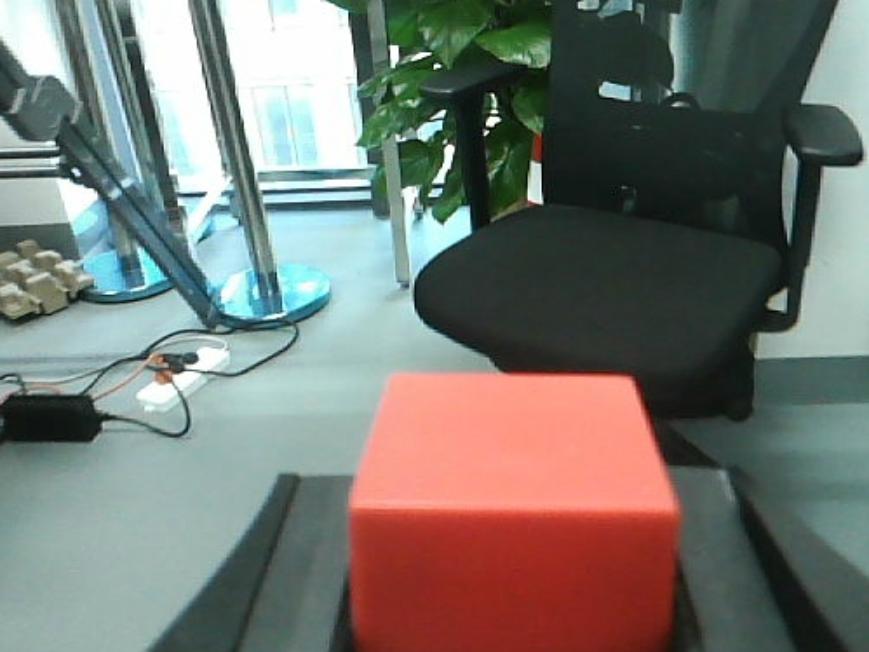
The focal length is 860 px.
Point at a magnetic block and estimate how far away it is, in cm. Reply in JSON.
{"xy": [512, 509], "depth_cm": 7.7}
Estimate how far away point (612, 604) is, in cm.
8.1
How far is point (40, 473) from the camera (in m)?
1.641
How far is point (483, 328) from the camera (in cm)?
117.7
